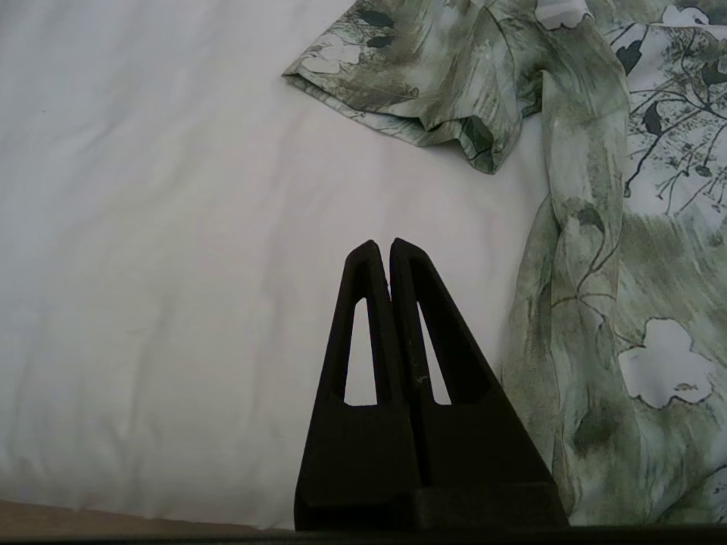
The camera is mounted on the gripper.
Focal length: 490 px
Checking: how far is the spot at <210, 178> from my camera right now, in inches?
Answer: Somewhere near 11.9 inches.
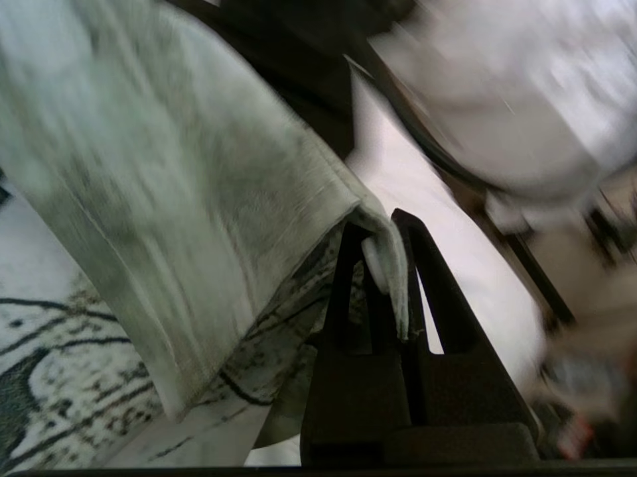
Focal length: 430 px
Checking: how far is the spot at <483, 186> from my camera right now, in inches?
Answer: Somewhere near 39.3 inches.
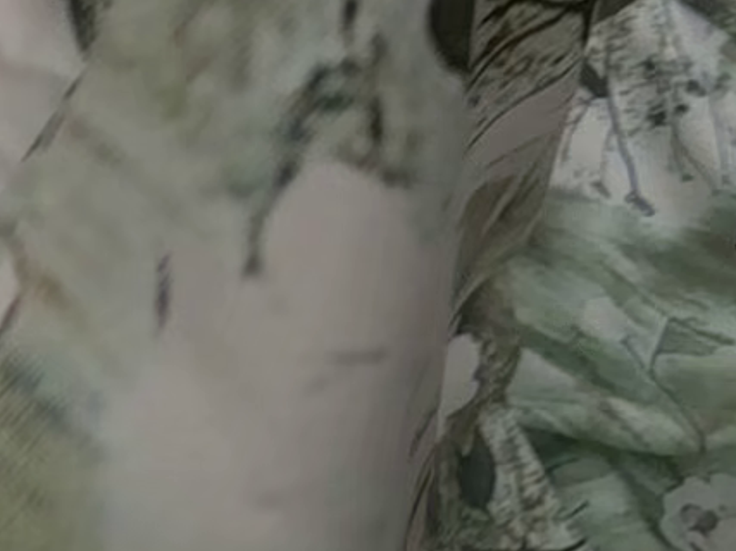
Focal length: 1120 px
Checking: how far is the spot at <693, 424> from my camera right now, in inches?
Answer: Somewhere near 13.6 inches.
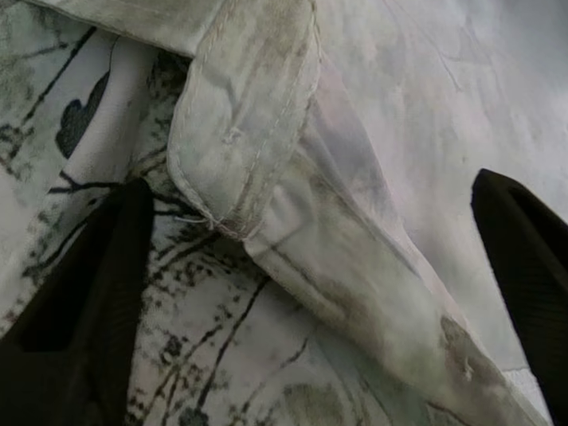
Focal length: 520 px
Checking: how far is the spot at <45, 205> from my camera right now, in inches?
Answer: Somewhere near 4.6 inches.
